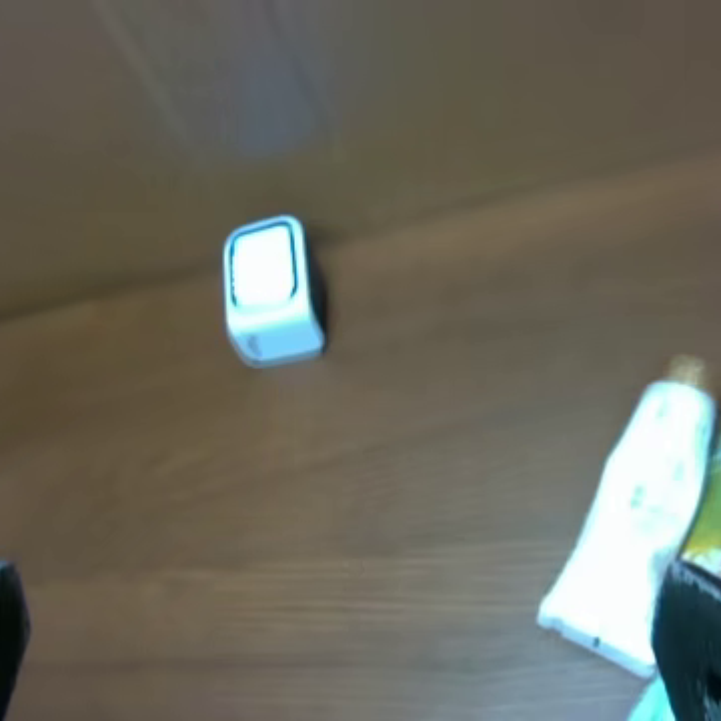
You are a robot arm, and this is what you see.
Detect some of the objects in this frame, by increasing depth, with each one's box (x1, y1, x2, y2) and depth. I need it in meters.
1. white tube: [537, 356, 717, 677], 0.437 m
2. white plastic box: [224, 214, 326, 367], 0.639 m

